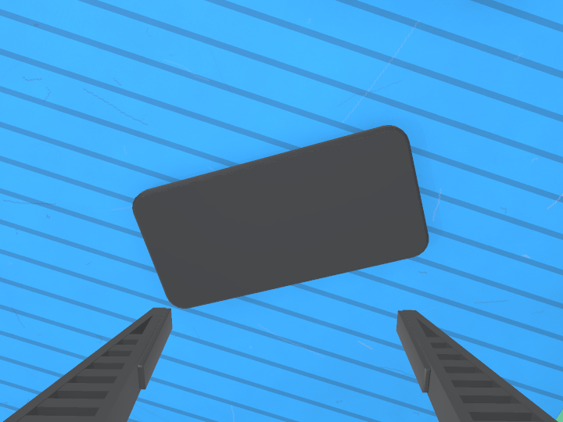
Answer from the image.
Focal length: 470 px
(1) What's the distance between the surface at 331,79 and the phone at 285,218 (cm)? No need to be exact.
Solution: 8 cm
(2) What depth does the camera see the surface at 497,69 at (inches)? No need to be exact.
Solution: 9 in
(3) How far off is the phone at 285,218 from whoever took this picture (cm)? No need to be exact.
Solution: 25 cm
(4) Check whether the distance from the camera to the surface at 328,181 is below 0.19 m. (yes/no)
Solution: no
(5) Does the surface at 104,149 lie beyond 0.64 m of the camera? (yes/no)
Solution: no
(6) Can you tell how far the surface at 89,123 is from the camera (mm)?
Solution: 252 mm
